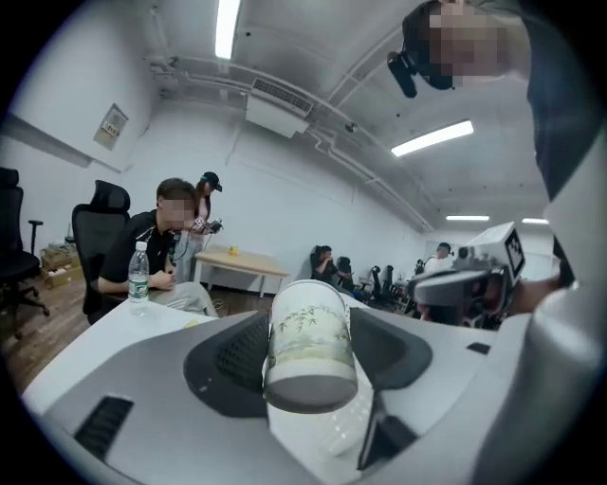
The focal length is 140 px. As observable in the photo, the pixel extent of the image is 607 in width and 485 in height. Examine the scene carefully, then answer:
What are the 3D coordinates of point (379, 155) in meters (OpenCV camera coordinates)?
(1.661, -1.968, 2.803)

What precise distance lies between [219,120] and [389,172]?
13.029ft

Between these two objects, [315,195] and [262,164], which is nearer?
[262,164]

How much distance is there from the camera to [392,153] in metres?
2.003

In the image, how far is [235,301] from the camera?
1923mm

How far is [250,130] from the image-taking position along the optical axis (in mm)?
2074

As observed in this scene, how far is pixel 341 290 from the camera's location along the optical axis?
85.49 inches

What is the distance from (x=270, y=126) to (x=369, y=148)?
2000 millimetres

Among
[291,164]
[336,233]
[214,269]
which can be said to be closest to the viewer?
[214,269]

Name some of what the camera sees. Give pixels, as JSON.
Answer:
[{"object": "cup", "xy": [308, 340]}]

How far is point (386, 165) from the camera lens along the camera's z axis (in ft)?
10.107

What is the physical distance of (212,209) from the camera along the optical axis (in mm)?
1988

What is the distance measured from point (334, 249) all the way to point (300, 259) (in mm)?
786

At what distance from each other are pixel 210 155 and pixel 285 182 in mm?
1362

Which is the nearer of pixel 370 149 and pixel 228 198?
pixel 228 198

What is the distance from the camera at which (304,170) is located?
2577 millimetres

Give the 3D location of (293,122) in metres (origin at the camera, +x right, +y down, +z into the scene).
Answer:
(-0.209, -1.821, 1.823)

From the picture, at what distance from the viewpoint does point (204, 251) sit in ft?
4.576
